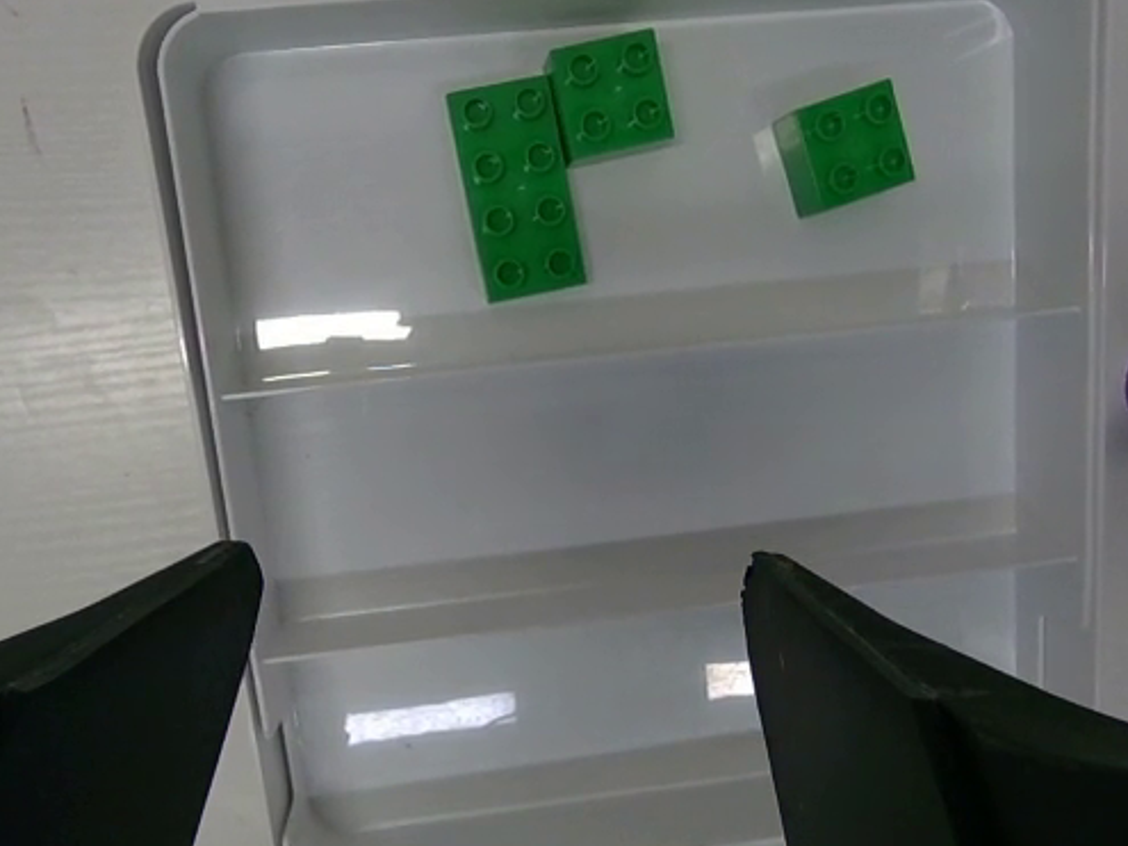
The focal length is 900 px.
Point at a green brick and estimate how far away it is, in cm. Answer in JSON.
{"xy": [844, 147], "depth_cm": 27.1}
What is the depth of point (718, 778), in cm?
32.1
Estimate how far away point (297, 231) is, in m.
0.278
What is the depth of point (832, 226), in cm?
29.3
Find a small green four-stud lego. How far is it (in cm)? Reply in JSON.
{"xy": [611, 101], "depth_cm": 26.3}
